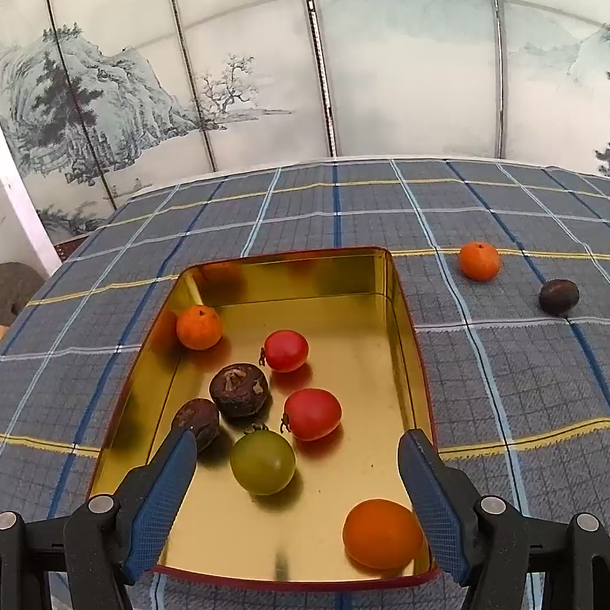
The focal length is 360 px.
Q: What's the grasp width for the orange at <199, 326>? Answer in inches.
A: 1.4 inches.
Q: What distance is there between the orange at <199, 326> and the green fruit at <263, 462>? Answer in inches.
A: 5.0 inches.
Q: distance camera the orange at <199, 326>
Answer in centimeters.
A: 26.4 centimeters.
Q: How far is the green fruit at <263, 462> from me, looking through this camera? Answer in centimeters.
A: 17.5 centimeters.
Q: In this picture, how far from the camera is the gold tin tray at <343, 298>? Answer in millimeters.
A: 302 millimeters.
